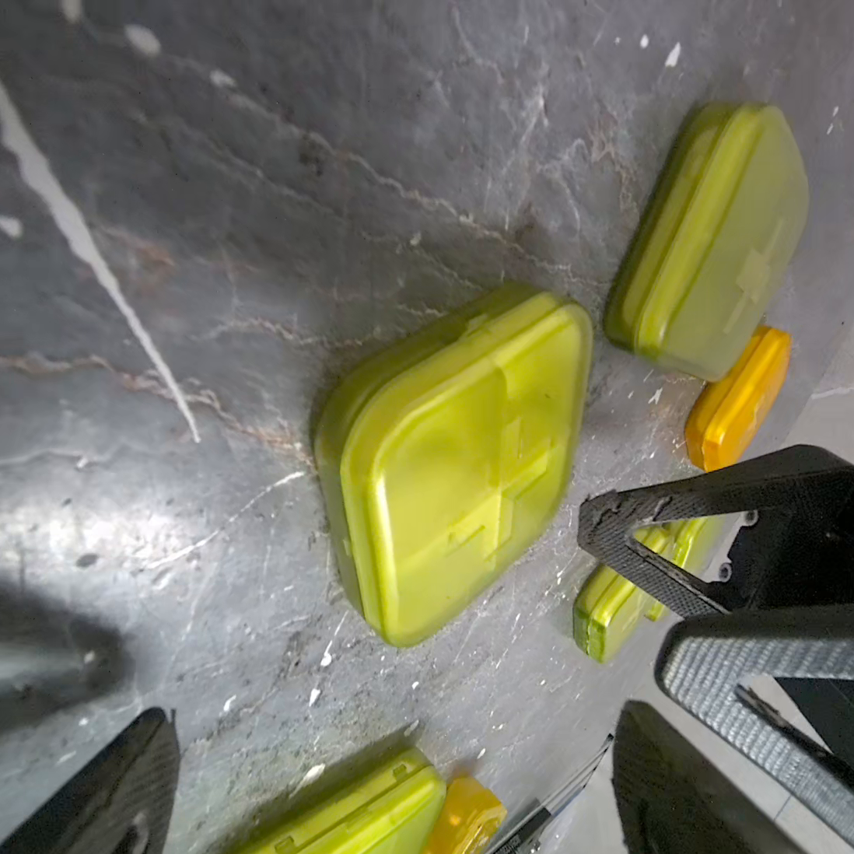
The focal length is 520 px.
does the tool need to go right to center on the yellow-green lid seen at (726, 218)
Yes.

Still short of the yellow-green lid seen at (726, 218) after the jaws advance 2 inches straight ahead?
Yes.

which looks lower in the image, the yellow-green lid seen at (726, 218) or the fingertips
The fingertips.

